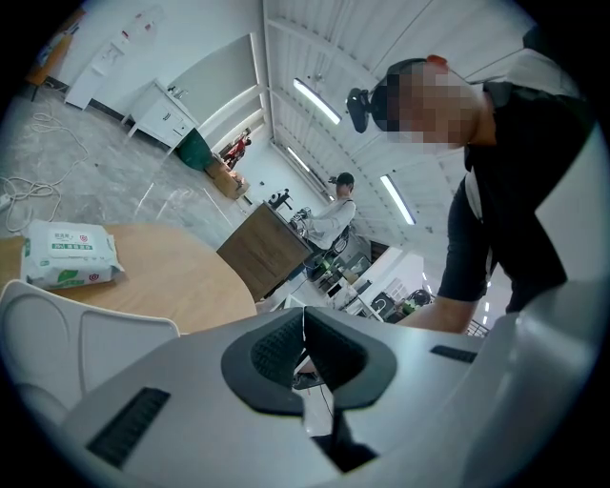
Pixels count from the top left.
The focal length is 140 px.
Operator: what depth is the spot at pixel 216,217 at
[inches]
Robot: 79.0 inches, roughly.
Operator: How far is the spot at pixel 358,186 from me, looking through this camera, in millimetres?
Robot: It's 3929 millimetres away.
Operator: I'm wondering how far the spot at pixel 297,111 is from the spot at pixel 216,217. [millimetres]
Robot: About 3233 millimetres apart.
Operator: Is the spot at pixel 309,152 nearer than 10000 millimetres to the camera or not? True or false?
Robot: True.
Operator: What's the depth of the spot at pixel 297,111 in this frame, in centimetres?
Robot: 289.0 centimetres.
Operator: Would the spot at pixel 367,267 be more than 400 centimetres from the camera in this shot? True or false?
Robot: True.
